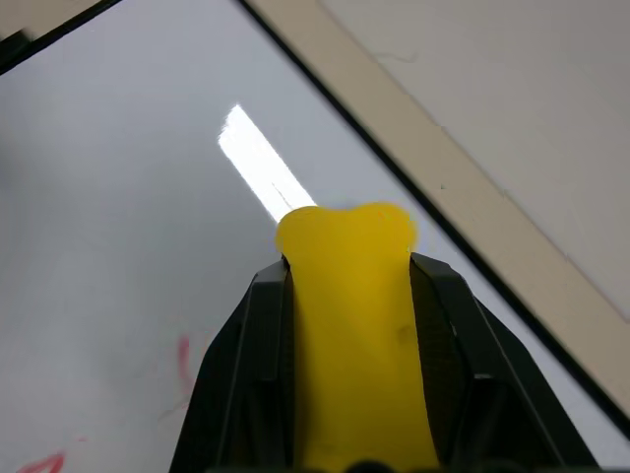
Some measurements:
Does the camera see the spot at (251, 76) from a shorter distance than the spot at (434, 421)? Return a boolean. False
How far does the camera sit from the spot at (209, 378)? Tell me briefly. About 6.3 centimetres from the camera.
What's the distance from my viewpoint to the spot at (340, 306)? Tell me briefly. 8.8 centimetres or so.
